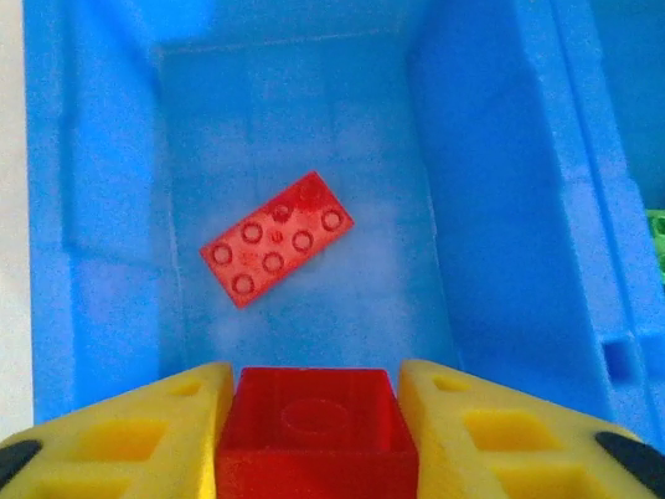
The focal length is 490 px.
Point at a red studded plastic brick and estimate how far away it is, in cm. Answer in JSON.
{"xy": [316, 441], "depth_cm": 8.0}
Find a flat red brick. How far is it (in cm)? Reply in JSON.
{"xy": [279, 238], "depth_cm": 21.5}
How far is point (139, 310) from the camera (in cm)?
17.0
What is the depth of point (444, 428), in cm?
6.6
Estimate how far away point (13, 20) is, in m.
0.25
